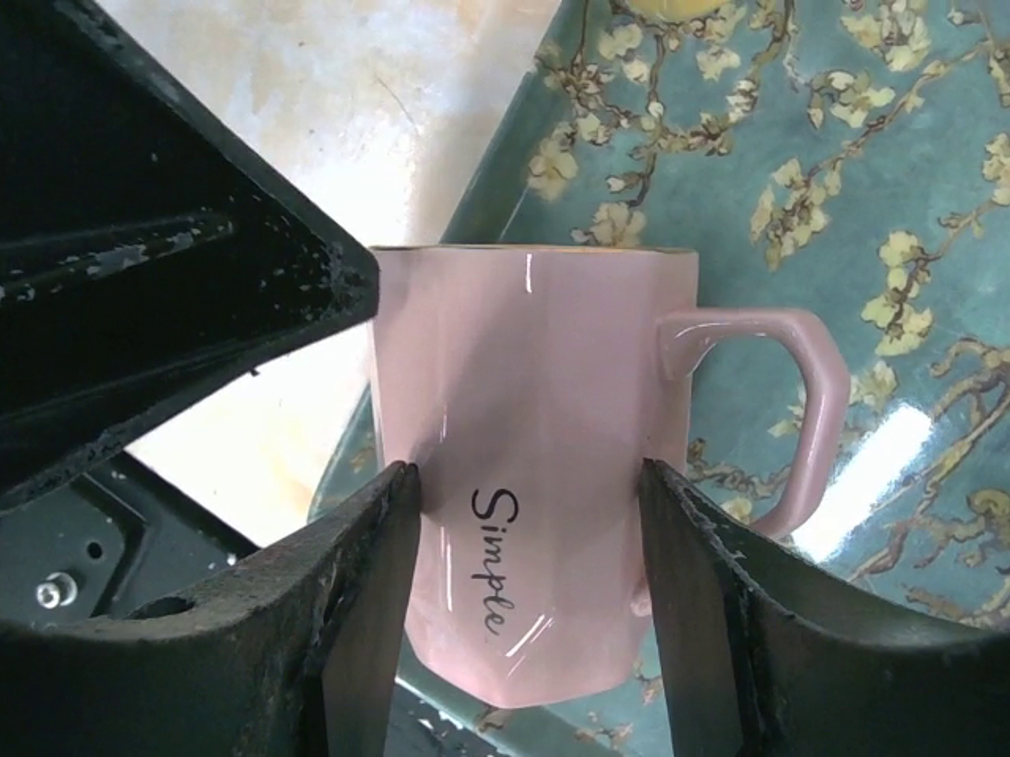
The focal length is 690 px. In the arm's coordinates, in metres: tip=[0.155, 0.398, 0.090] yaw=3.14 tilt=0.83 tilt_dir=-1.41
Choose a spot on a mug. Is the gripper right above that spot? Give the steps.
Mug: pixel (542, 343)
Going straight down, the gripper lands at: (531, 477)
Error right in the image ~ 0.005 m
Error up in the image ~ 0.029 m
Image right, in the arm's axes = (cos(yaw), sin(yaw)) = (cos(3.14), sin(3.14)) = (-1.000, 0.002)
Image up, in the arm's axes = (-sin(yaw), cos(yaw)) = (-0.002, -1.000)
Move = error right * image right + error up * image up = 0.005 * (-1.000, 0.002) + 0.029 * (-0.002, -1.000) = (-0.005, -0.029) m
Target = tip + move = (0.155, 0.398) + (-0.005, -0.029) = (0.150, 0.369) m
Distance to move = sqrt((-0.005)**2 + (-0.029)**2) = 0.029 m
Lined up (within 0.02 m)? 0.029 >= 0.02, so no
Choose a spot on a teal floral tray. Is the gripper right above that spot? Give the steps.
Teal floral tray: pixel (848, 142)
Going straight down, the gripper lands at: (531, 477)
Error right in the image ~ 0.080 m
Error up in the image ~ 0.087 m
Image right, in the arm's axes = (cos(yaw), sin(yaw)) = (cos(3.14), sin(3.14)) = (-1.000, 0.002)
Image up, in the arm's axes = (-sin(yaw), cos(yaw)) = (-0.002, -1.000)
Move = error right * image right + error up * image up = 0.080 * (-1.000, 0.002) + 0.087 * (-0.002, -1.000) = (-0.080, -0.087) m
Target = tip + move = (0.155, 0.398) + (-0.080, -0.087) = (0.075, 0.311) m
Distance to move = sqrt((-0.080)**2 + (-0.087)**2) = 0.118 m
Lined up (within 0.02 m)? 0.118 >= 0.02, so no
